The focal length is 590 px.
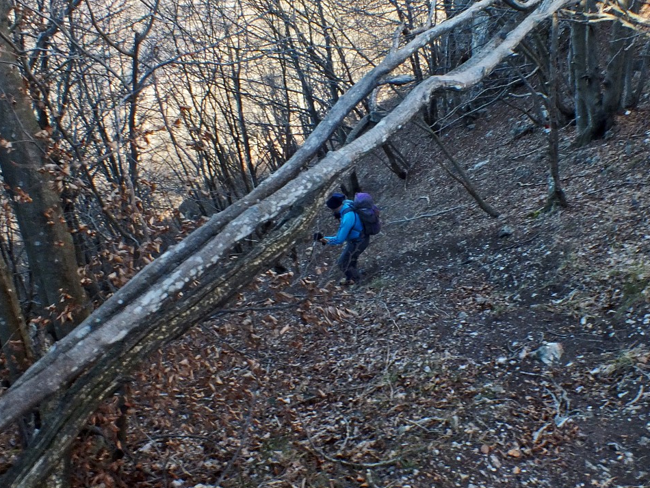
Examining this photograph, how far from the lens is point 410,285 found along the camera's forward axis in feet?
28.4

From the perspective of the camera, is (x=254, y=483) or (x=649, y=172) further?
(x=649, y=172)

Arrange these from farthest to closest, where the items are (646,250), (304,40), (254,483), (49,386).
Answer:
(304,40) → (646,250) → (254,483) → (49,386)

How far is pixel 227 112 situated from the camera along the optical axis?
13.4 m

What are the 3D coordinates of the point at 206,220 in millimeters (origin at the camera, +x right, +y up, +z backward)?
(-888, 185, -4501)

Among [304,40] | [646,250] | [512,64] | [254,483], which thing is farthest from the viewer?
[512,64]

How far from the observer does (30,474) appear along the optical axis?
281 cm

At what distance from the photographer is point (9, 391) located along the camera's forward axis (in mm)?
2623

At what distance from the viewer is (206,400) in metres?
4.93

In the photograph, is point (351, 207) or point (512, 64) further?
point (512, 64)

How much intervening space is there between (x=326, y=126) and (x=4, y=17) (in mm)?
2355

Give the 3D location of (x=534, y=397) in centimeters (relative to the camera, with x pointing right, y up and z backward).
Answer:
(182, -132, -507)

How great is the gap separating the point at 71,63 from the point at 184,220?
2352 millimetres

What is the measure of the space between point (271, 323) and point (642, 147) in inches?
308

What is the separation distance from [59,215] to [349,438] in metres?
2.76

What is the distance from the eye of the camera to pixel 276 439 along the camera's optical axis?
4800 millimetres

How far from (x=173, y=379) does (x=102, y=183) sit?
2.74 meters

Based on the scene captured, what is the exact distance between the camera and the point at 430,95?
3.81 metres

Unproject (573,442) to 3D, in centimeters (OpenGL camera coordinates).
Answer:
(188, -149, -442)

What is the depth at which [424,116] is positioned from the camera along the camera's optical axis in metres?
15.1

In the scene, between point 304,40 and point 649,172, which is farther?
point 304,40

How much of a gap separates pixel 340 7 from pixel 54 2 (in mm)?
6423

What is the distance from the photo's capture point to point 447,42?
492 inches
